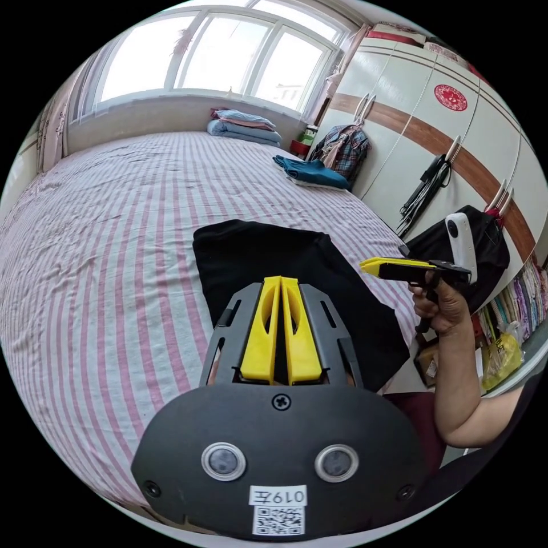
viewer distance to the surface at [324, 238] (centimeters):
36
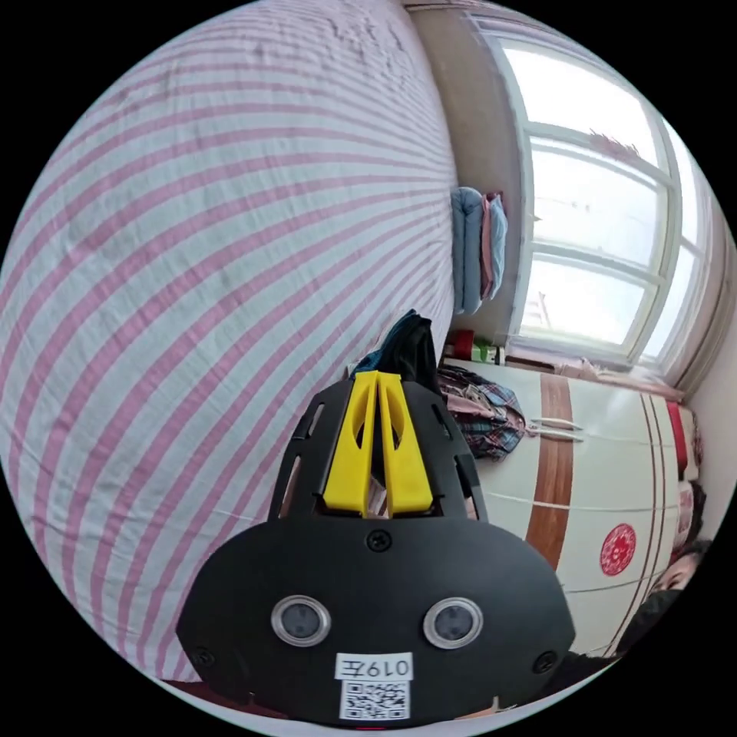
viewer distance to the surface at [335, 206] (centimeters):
24
